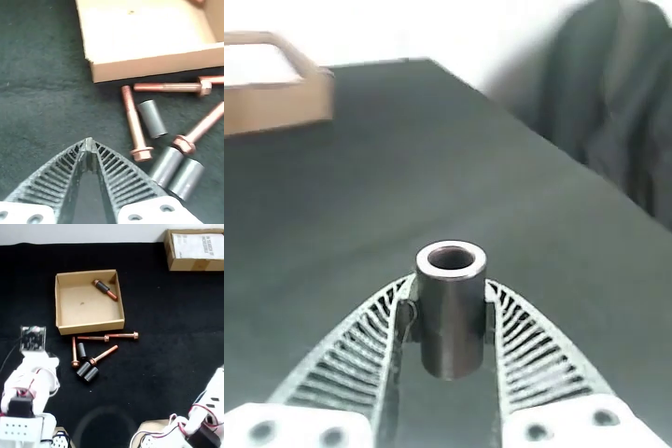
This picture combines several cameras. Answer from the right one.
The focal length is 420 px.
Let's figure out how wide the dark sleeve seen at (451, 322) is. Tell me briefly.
20 mm
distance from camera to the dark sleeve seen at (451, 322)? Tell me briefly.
117 mm, roughly.
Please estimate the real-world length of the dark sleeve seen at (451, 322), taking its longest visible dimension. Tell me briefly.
Around 42 mm long.
